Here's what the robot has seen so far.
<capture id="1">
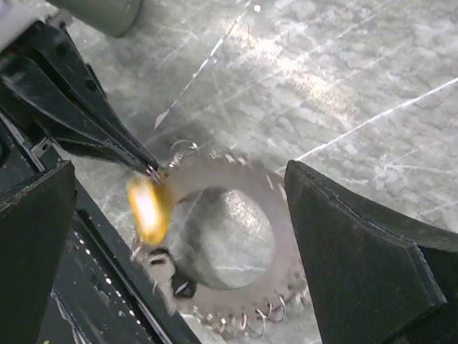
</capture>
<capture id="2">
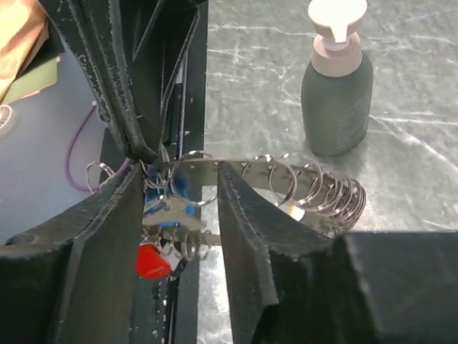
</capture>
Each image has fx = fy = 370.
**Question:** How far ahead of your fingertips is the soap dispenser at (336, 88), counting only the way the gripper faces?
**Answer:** 7.1 inches

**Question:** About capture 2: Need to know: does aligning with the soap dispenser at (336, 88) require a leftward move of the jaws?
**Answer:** no

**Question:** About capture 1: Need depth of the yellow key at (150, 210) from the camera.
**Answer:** 11.1 inches

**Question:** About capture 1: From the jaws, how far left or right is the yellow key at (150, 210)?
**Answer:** left: 1.0 inches

